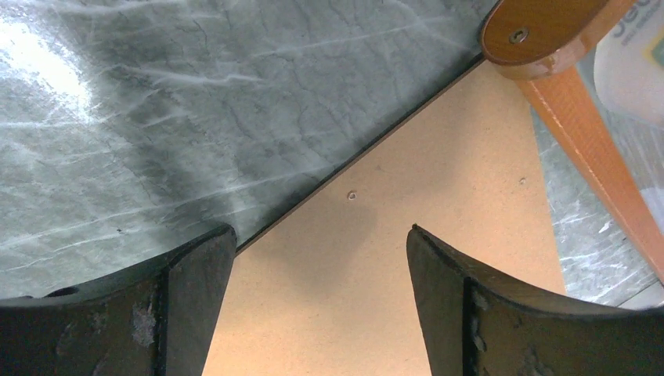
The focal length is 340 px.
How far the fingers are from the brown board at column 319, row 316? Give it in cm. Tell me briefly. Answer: Distance from the fingertips to the brown board: 7.4cm.
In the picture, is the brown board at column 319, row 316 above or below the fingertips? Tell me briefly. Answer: In the picture, the brown board at column 319, row 316 is below the fingertips.
